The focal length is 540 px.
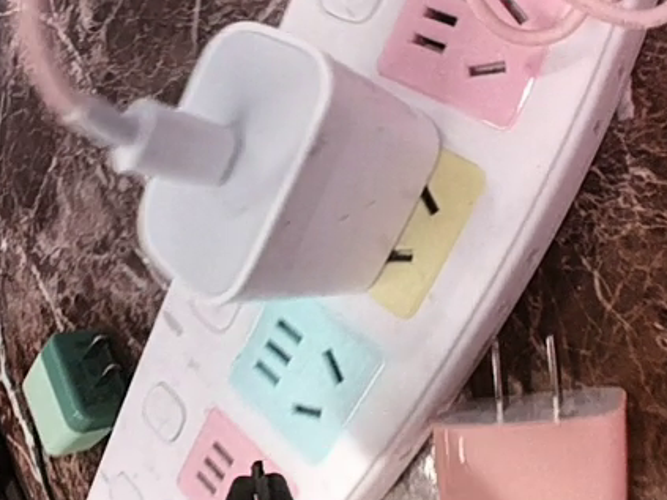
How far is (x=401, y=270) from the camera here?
10.9cm

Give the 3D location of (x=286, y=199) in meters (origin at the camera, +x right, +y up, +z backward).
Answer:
(-0.006, 0.007, -0.074)

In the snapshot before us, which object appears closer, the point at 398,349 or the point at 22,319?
the point at 398,349

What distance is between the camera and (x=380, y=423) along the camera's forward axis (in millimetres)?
111

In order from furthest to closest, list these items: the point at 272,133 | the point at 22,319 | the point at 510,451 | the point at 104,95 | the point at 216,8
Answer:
the point at 22,319, the point at 104,95, the point at 216,8, the point at 510,451, the point at 272,133

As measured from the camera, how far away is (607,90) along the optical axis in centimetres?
9.2

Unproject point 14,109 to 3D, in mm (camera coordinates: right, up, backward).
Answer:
(-185, 82, -270)

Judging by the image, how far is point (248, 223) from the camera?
2.98 inches

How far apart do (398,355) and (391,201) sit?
33 millimetres

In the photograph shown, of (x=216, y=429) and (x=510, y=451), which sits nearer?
(x=510, y=451)

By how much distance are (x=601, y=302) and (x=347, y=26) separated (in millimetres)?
86

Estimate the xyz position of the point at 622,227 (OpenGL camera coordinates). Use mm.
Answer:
(66, 4, -112)

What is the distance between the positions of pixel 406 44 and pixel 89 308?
0.589 feet

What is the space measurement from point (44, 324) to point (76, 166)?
0.08m

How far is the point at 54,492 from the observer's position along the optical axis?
241 millimetres

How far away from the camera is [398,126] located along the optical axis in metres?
0.09

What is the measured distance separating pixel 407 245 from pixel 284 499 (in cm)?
5.4

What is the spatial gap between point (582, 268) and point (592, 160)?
2.5cm

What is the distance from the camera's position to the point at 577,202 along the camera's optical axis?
0.12 m

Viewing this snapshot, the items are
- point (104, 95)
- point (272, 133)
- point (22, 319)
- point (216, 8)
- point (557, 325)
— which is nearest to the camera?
point (272, 133)

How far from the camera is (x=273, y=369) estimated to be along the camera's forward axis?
0.414 ft

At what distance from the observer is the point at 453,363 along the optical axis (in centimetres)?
10.5
